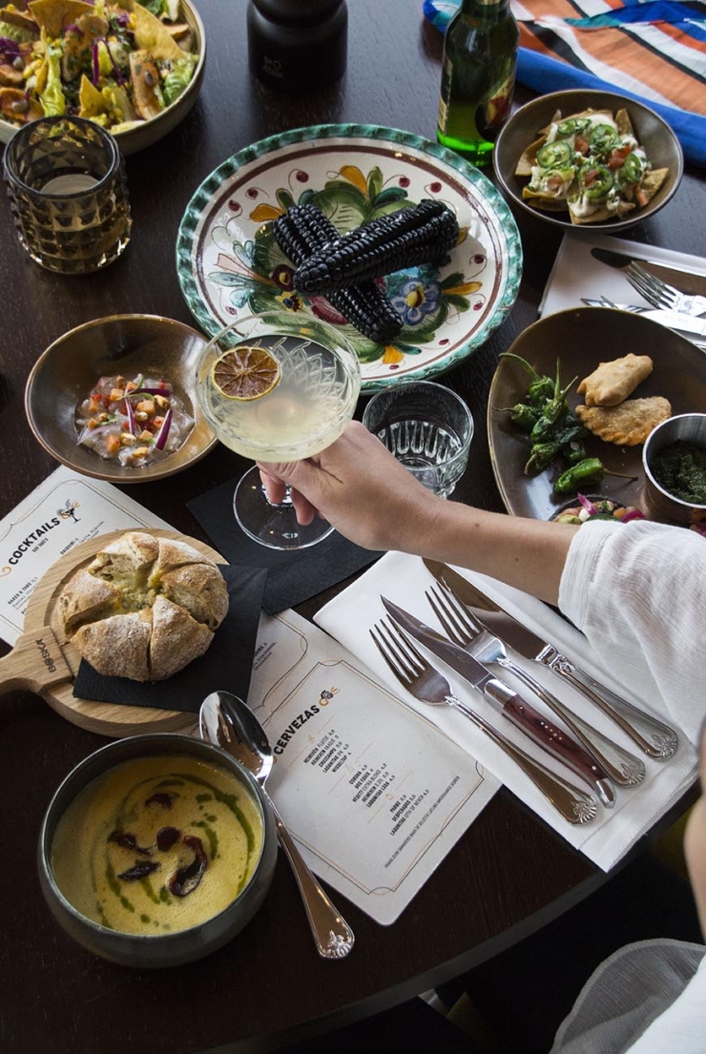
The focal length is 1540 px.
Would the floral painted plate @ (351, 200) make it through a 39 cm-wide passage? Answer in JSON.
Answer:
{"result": true}
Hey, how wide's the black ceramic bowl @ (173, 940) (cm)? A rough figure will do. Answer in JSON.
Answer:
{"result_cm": 14}
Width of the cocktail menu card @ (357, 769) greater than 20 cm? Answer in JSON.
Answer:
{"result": false}
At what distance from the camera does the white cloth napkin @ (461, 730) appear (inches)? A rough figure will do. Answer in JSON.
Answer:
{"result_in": 40}
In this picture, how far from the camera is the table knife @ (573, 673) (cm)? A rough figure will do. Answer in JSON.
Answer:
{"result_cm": 105}
